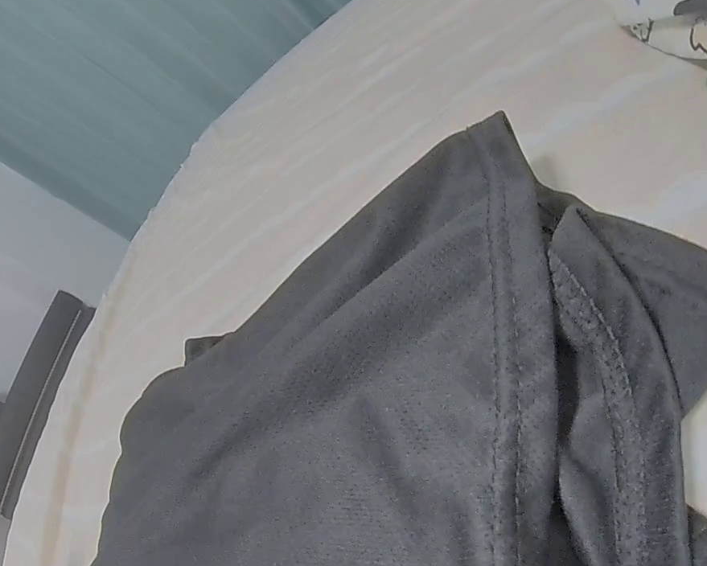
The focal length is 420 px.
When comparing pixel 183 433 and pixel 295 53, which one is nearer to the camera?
pixel 183 433

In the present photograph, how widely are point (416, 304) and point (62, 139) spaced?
2420 mm

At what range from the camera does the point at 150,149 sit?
1.930 metres

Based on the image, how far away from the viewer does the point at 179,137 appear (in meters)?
1.871

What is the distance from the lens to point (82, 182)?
2092 mm

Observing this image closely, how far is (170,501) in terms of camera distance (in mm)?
164

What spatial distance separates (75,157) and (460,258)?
96.44 inches

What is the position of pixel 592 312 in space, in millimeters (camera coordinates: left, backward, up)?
(-61, -98, -5)

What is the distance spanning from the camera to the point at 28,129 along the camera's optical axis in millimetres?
1829

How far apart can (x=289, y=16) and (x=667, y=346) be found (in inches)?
65.63

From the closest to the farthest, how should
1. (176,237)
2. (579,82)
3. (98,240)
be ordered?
(579,82)
(176,237)
(98,240)

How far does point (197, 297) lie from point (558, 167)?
0.325 metres

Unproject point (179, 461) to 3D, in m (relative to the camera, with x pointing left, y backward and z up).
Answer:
(0.082, -0.173, -0.078)

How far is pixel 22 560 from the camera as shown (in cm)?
45.7

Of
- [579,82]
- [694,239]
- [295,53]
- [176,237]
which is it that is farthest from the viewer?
[295,53]

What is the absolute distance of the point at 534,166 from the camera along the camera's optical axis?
0.561 ft

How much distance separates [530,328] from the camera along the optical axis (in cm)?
9.6

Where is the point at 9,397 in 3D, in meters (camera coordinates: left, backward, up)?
(1.696, -1.656, -0.457)

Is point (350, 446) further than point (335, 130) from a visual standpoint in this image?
No

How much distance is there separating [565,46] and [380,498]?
252 millimetres

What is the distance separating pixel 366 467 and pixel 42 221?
2.641 m

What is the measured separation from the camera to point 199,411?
0.186 metres
